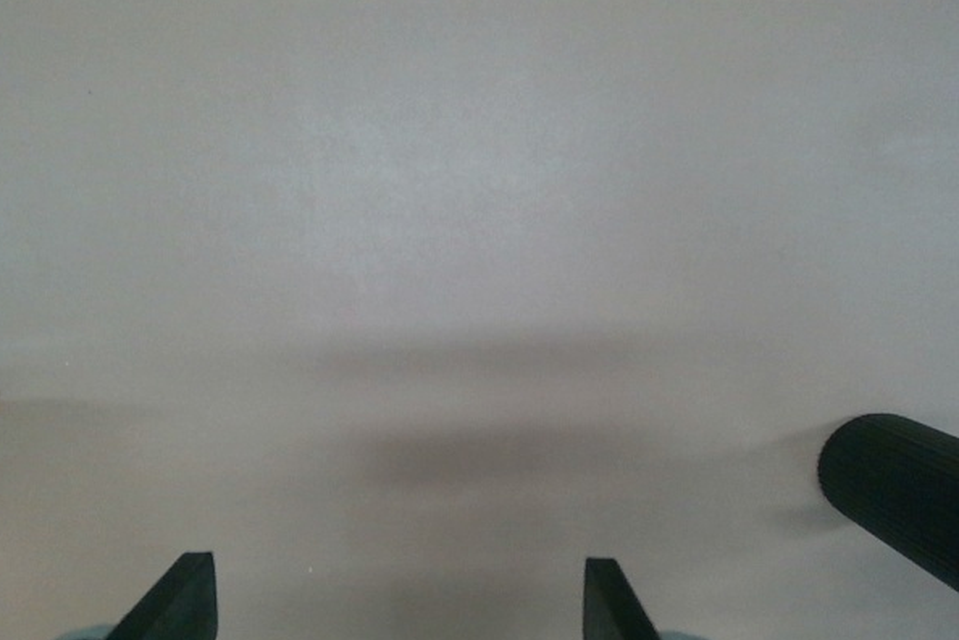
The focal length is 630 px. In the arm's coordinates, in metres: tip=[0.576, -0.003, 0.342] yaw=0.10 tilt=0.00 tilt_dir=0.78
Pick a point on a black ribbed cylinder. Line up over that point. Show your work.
Black ribbed cylinder: pixel (896, 484)
Where the gripper would land: (428, 367)
Gap right in the image ≈ 0.329 m
Gap up in the image ≈ -0.075 m
Image right, in the arm's axes = (cos(yaw), sin(yaw)) = (cos(0.10), sin(0.10)) = (0.995, 0.100)
Image up, in the arm's axes = (-sin(yaw), cos(yaw)) = (-0.100, 0.995)
Move = gap right × image right + gap up × image up = 0.329 × (0.995, 0.100) + (-0.075) × (-0.100, 0.995) = (0.335, -0.042) m
Target = tip + move = (0.576, -0.003) + (0.335, -0.042) = (0.911, -0.045) m
Length of the move = √(0.335² + (-0.042)²) = 0.338 m
Already lined up (within 0.02 m)? 0.338 ≥ 0.02, so no
